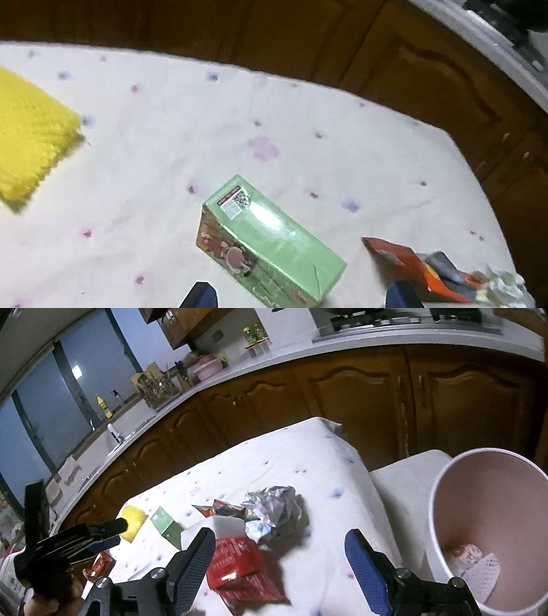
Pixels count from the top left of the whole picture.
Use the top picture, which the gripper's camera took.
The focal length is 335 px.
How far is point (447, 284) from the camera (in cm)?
21.7
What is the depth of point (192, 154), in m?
0.26
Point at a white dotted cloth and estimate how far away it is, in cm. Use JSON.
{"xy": [162, 127], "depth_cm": 26.1}
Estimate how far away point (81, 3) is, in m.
0.86
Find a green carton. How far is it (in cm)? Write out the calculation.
Pixel: (267, 249)
Opposite edges: (205, 201), (324, 299)
Span in pixels = sqrt((324 - 205)**2 + (299 - 201)**2) = 154 px
Physical span ~ 8.6 cm
Depth = focal length * physical span / span in pixels = 335 * 8.6 / 154 = 18.7 cm
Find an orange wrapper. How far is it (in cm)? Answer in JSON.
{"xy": [416, 266], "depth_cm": 22.0}
